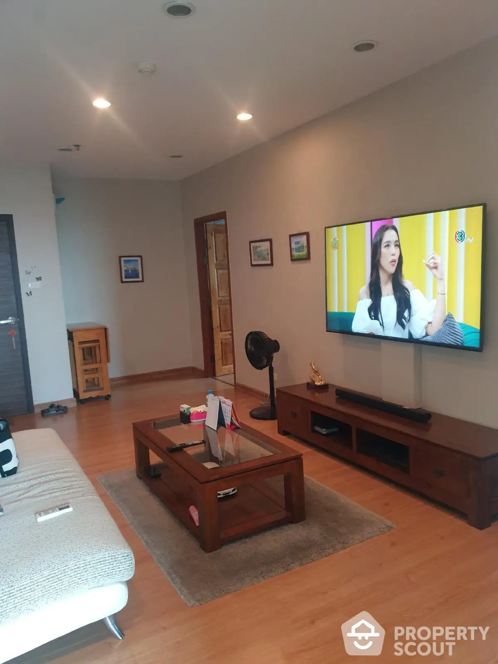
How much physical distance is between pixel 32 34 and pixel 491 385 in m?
3.15

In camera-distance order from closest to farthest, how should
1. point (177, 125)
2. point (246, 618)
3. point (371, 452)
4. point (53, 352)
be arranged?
point (246, 618) → point (371, 452) → point (177, 125) → point (53, 352)

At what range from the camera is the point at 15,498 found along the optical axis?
2.23m

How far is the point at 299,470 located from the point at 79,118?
9.93ft

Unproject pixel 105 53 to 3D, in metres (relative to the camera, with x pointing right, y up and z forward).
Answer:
(-0.79, 1.52, 2.74)

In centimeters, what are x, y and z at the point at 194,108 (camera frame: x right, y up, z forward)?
(-40, 165, 370)

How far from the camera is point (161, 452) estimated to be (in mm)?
2996

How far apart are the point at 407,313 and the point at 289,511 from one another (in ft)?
4.97

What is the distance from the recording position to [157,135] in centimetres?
439

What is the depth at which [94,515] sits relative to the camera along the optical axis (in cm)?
209

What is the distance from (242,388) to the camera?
228 inches

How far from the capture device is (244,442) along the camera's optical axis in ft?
10.1

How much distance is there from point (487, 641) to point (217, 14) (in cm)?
291

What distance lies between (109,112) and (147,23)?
1376 millimetres

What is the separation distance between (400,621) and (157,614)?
3.30 feet

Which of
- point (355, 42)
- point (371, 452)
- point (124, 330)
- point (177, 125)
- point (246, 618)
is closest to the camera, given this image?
point (246, 618)

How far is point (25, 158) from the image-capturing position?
497 cm

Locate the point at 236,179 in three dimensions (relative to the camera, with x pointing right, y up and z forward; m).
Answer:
(-0.14, 1.65, 5.43)

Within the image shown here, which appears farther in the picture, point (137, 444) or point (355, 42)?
point (137, 444)

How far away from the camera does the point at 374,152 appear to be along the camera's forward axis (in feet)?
12.1

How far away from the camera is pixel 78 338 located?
5.66m

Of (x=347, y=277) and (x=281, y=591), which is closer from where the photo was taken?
(x=281, y=591)

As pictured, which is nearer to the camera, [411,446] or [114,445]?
[411,446]
